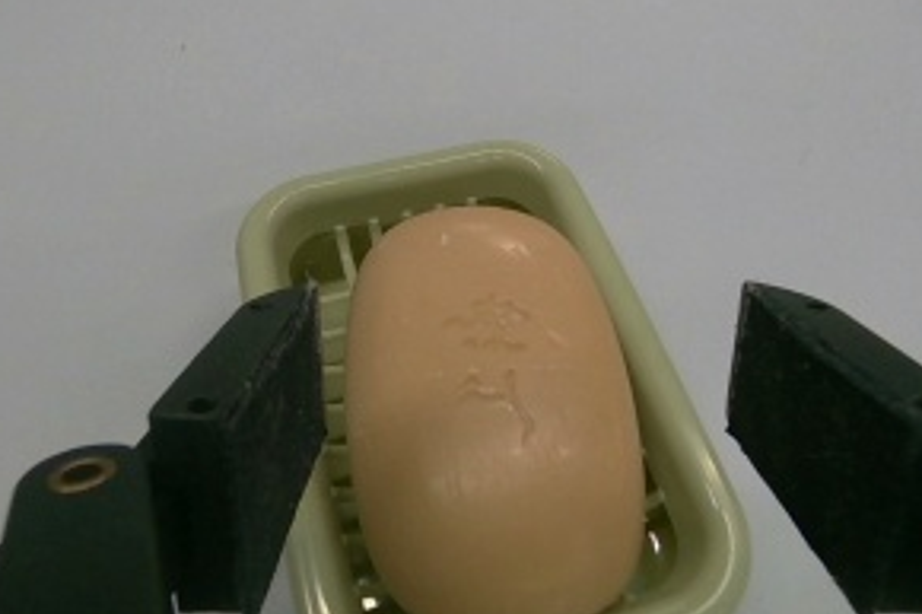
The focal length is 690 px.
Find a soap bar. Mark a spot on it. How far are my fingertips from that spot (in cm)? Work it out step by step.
Where the fingertips would meet: pixel (517, 332), depth ≈ 11.2 cm
Soap bar: pixel (497, 408), depth ≈ 12.2 cm
Forward = object depth − fingertip depth = 12.2 − 11.2 = 1.0 cm
Right of the fingertips ≈ -0.3 cm
Down from the fingertips ≈ 1.4 cm
Total distance = √(forward² + right² + down²) = √(1.0² + (-0.3)² + 1.4²) = 1.7 cm
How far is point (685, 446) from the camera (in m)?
0.136
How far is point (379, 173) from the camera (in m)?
0.171
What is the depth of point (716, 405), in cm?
17.4
